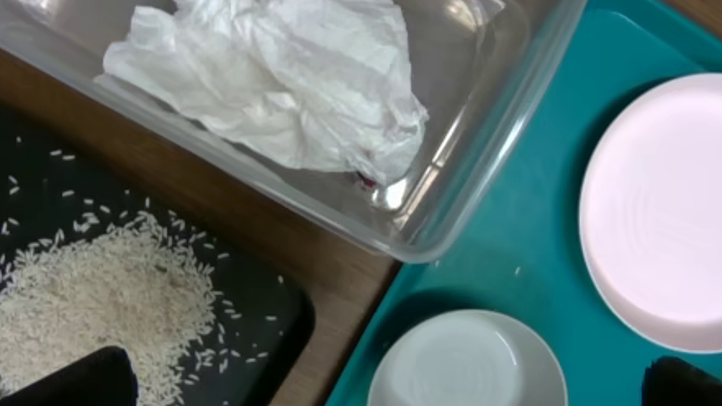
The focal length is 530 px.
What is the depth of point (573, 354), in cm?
36.8
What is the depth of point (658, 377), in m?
0.091
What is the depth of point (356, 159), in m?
0.279
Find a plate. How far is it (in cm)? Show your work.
Pixel: (708, 202)
Edges: (709, 74), (709, 351)
Span in pixels = 351 − 74 = 277 px
Real span ≈ 19.1 cm
Distance = focal length × real span / span in pixels = 530 × 19.1 / 277 = 36.5 cm
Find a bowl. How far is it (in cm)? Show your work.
Pixel: (467, 395)
Edges: (369, 396), (565, 396)
Span in pixels = 565 − 369 = 196 px
Real span ≈ 12.2 cm
Distance = focal length × real span / span in pixels = 530 × 12.2 / 196 = 33.0 cm
